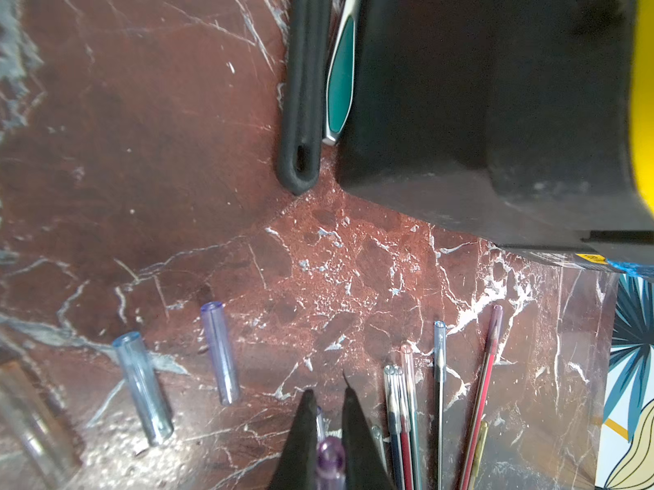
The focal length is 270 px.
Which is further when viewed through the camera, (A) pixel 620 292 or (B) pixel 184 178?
(A) pixel 620 292

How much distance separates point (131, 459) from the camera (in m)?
0.12

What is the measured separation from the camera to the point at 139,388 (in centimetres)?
11.7

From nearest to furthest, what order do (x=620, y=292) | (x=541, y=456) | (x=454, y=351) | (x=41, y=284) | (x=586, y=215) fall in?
(x=586, y=215)
(x=41, y=284)
(x=454, y=351)
(x=541, y=456)
(x=620, y=292)

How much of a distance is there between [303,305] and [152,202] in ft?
0.30

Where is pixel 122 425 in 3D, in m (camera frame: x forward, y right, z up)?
(0.120, -0.089, -0.073)

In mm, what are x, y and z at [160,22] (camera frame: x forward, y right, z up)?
(122, -74, 92)

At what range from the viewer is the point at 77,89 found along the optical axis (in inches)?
4.24

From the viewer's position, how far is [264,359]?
0.15 meters

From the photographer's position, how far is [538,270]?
13.91 inches

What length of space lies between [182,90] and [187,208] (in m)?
0.05

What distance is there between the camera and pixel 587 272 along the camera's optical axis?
0.46 metres

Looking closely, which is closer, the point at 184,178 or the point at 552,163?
the point at 552,163

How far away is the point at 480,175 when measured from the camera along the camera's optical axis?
10.1 centimetres

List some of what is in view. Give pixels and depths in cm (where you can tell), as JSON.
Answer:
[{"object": "purple cap", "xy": [330, 457]}, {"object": "capped pencils", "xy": [440, 403], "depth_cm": 23.4}]

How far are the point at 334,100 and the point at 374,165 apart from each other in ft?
0.16

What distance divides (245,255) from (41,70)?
0.10 meters

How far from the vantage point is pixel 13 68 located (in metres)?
0.10
